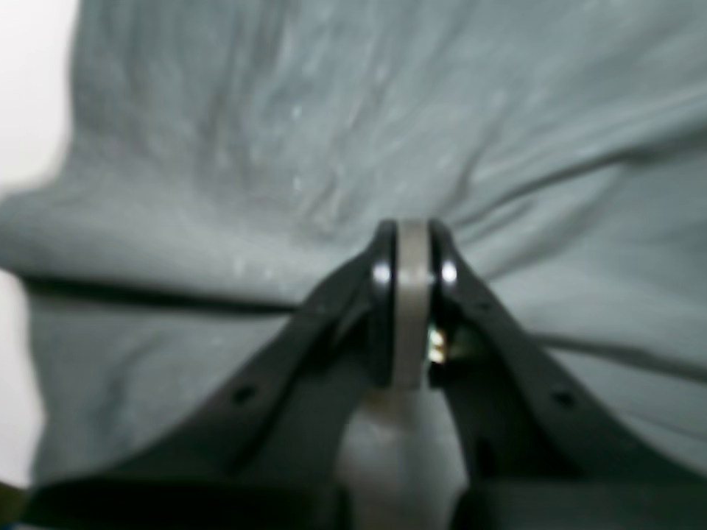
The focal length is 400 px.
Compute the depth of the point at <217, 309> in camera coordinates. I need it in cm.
17.3 centimeters
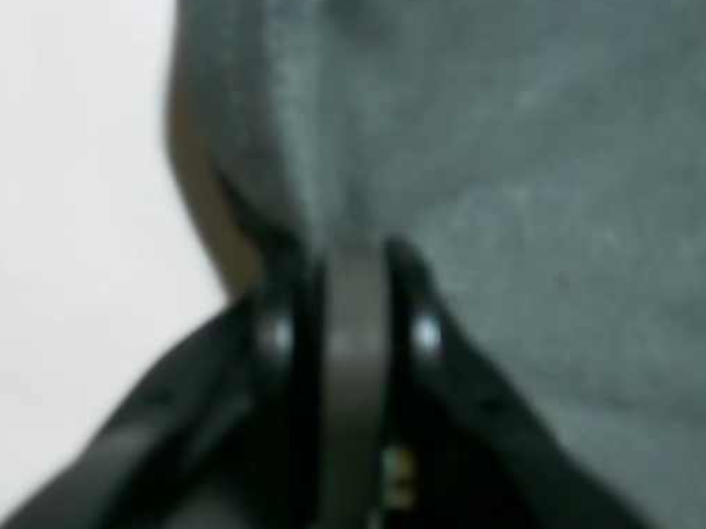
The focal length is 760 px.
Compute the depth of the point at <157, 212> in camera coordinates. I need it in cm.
12.1 centimeters
